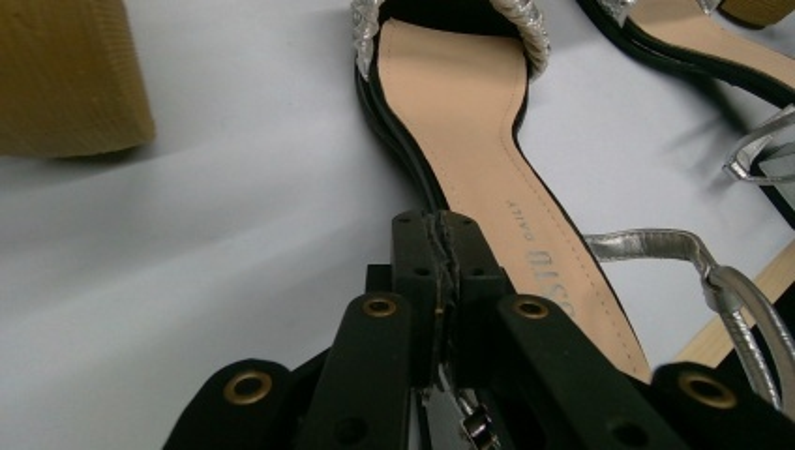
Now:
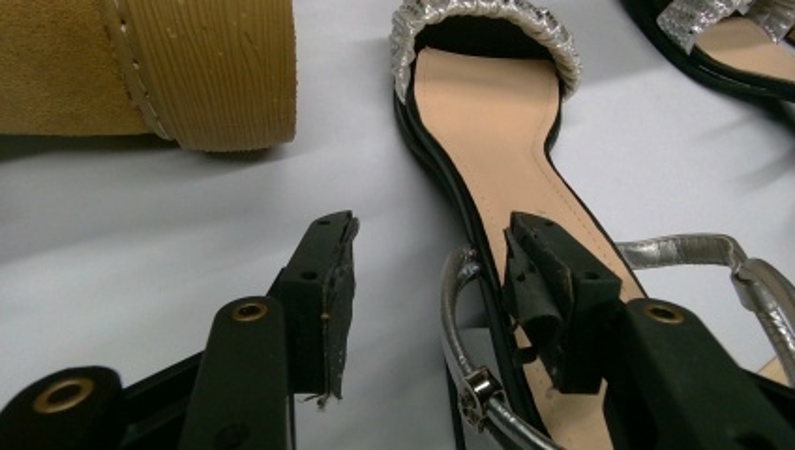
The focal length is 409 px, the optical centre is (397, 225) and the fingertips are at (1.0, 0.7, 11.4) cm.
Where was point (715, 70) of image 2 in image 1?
[647, 44]
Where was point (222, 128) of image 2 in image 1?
[29, 135]
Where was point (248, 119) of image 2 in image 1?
[62, 123]
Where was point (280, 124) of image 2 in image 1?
[116, 127]
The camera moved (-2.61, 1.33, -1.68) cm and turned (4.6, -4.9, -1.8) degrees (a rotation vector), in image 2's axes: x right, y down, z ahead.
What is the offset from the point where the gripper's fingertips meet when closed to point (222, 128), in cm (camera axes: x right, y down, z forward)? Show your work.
Same point in image 1: (29, 135)
Lens distortion: small
Corrected for the turn = (29, 135) rotated by (-4.6, 4.9, 1.8) degrees = (95, 164)
Parallax in x = 95 - 222 = -127 px
Pixels from centre = 95 - 397 = -302 px
Depth = (focal length * move right - pixels from centre * move ahead) / parallax = (409 * (-2.61) - (-302) * (-1.68)) / (-127) = (-1067.49 - 507.36) / (-127) = -1574.85 / (-127) = 12.4 cm
Right of the camera = (x - centre x) * depth / focal length = (222 - 397) * 12.4 / 409 = -5.3 cm
Down from the camera = (y - centre y) * depth / focal length = (128 - 225) * 12.4 / 409 = -2.9 cm
Offset = (right, down, depth) - fingertips = (-5.3, -2.9, 12.4) - (1.0, 0.7, 11.4) = (-6.3, -3.6, 1.0) cm
Would closing now pinch that exact spot? no
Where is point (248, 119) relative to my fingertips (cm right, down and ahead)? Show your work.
Same point in image 1: (62, 123)
Lens distortion: small
Corrected for the turn = (62, 123) rotated by (-4.6, 4.9, 1.8) degrees = (124, 153)
Parallax in x = 124 - 248 = -124 px
Pixels from centre = 124 - 397 = -273 px
Depth = (focal length * move right - pixels from centre * move ahead) / parallax = (409 * (-2.61) - (-273) * (-1.68)) / (-124) = (-1067.49 - 458.64) / (-124) = -1526.13 / (-124) = 12.3 cm
Right of the camera = (x - centre x) * depth / focal length = (248 - 397) * 12.3 / 409 = -4.5 cm
Down from the camera = (y - centre y) * depth / focal length = (119 - 225) * 12.3 / 409 = -3.2 cm
Offset = (right, down, depth) - fingertips = (-4.5, -3.2, 12.3) - (1.0, 0.7, 11.4) = (-5.5, -3.9, 0.9) cm
Would closing now pinch that exact spot? no
